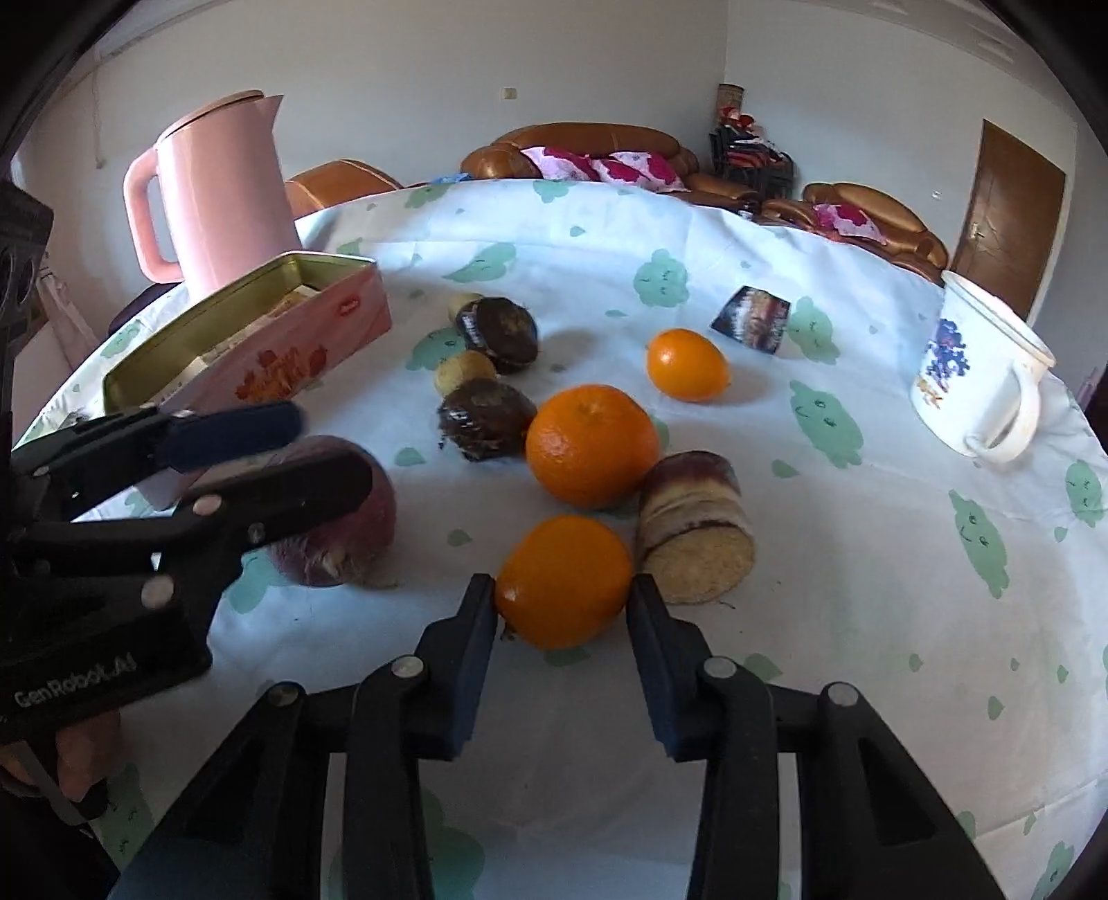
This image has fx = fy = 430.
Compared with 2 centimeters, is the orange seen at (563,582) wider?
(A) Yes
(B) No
A
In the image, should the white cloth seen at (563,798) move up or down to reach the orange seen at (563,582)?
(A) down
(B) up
B
